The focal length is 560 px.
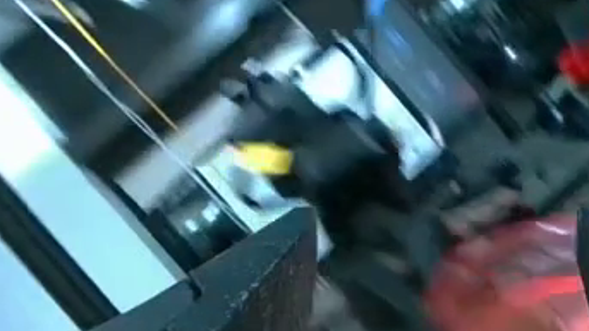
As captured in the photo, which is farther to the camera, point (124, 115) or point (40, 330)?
point (124, 115)

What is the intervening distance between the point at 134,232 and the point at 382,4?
118.28 inches

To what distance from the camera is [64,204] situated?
12.434 feet

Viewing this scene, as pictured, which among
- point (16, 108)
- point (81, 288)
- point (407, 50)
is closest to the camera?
point (81, 288)

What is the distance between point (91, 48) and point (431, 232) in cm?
388.2

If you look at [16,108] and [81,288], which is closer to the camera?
[81,288]

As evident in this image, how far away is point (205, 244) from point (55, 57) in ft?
5.15

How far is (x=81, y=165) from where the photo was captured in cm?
395.8

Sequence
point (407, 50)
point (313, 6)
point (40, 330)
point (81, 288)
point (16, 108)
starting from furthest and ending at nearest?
point (16, 108)
point (313, 6)
point (40, 330)
point (407, 50)
point (81, 288)

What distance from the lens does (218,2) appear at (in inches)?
142.44

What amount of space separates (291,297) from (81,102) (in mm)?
4137

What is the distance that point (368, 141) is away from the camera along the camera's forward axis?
32.2 cm

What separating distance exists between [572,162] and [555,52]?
2.50 meters

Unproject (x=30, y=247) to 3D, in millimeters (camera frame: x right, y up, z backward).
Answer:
(-295, -92, -705)

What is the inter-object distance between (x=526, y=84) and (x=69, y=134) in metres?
3.02

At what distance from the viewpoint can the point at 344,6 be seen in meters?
3.43

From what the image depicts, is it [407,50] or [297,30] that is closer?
[407,50]

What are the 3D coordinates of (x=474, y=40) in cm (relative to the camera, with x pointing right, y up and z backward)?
(111.4, 77.3, -327.7)

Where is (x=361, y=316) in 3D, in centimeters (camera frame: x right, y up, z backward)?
(3.9, -8.4, -31.5)

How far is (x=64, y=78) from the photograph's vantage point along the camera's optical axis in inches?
155.68

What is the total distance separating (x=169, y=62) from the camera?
3.77 meters

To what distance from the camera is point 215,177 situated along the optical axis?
382.6cm

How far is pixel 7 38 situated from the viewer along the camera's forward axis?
156.40 inches
